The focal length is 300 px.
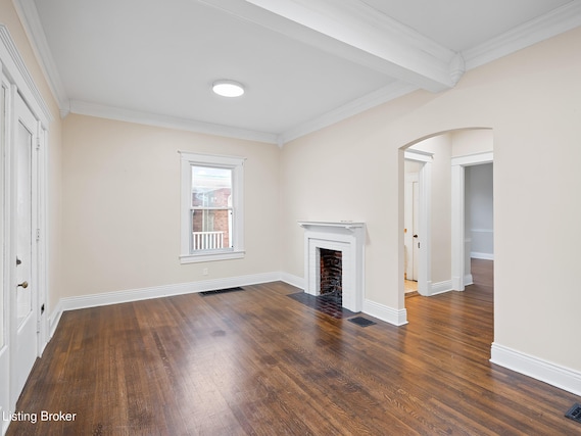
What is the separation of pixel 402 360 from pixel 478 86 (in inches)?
108

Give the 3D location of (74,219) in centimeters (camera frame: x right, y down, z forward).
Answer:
(-311, 1, 427)

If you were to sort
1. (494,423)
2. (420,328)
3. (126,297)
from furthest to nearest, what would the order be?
1. (126,297)
2. (420,328)
3. (494,423)

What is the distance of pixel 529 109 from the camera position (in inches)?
101

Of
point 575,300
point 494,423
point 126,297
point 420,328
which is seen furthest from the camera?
point 126,297

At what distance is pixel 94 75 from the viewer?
3.42 metres

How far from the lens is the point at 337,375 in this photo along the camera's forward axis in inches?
102

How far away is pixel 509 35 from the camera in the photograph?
2.63 meters

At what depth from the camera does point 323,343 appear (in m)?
3.20

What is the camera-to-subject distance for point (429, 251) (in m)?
4.96

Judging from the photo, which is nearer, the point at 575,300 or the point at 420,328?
the point at 575,300

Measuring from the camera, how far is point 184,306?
14.6 ft

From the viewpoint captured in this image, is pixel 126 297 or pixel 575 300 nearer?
pixel 575 300

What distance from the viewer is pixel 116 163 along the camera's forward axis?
4579 mm

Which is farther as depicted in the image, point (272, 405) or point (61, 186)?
point (61, 186)

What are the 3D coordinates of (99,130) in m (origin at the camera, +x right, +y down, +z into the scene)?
(-2.85, -1.31, 4.44)

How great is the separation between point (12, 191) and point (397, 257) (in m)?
3.72

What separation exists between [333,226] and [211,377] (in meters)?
2.64

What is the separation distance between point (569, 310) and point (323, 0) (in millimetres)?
3048

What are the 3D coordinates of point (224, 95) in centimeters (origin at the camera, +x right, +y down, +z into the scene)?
(-86, -159, 387)

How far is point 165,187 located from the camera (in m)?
4.97

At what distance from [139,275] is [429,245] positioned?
4.72 m

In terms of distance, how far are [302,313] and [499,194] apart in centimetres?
270
